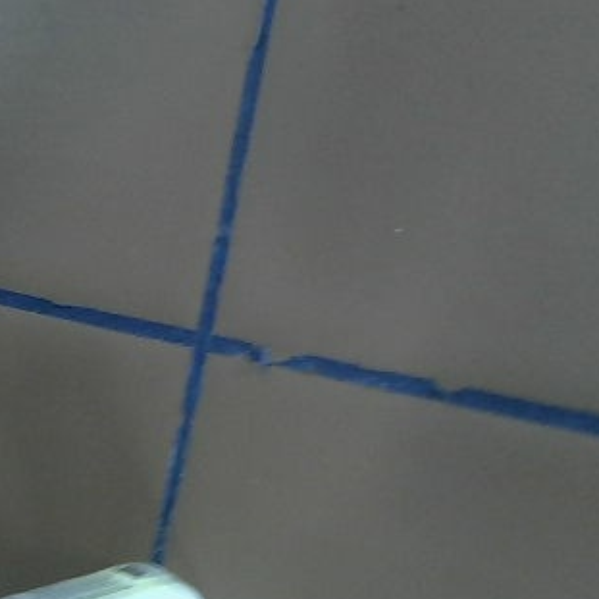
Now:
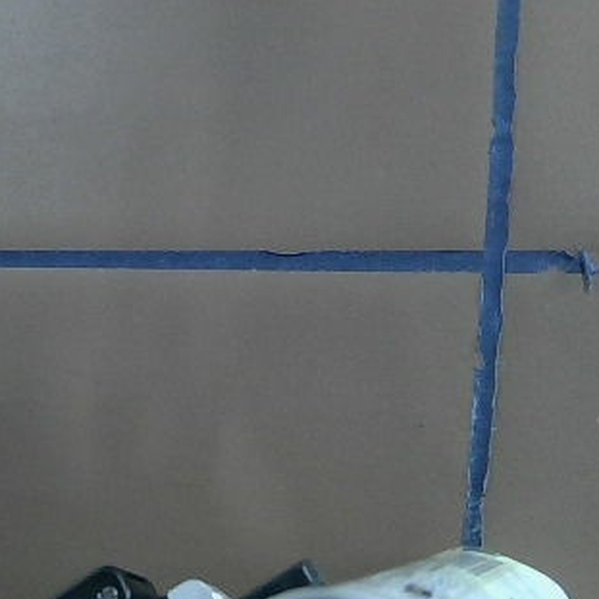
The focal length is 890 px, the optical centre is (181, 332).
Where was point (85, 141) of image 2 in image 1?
out of view
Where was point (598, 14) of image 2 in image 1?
[305, 147]
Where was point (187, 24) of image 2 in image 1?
[10, 83]
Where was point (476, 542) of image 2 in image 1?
[158, 558]
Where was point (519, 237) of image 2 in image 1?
[221, 325]
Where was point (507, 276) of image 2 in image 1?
[209, 355]
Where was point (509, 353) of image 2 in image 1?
[200, 417]
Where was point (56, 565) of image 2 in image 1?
out of view
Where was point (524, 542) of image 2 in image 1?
[190, 563]
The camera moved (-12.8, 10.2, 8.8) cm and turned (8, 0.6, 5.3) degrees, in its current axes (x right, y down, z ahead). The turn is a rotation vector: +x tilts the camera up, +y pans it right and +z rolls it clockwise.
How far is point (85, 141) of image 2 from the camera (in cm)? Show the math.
Same point in image 1: out of view, so can't triangulate
Estimated depth ~ 50.7 cm
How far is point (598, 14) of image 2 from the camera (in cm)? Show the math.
Same point in image 1: (305, 147)
Lens distortion: small
Corrected for the turn = (305, 147) rotated by (-8, -0.6, -5.3) degrees = (282, 264)
Parallax in x = 282 - 598 = -316 px
Pixels from centre = 282 - 181 = 101 px
Depth = (focal length * move right - pixels from centre * move ahead) / parallax = (890 * (-12.8) - 101 * 8.8) / (-316) = (-11392 - 888.8) / (-316) = -12280.8 / (-316) = 38.9 cm
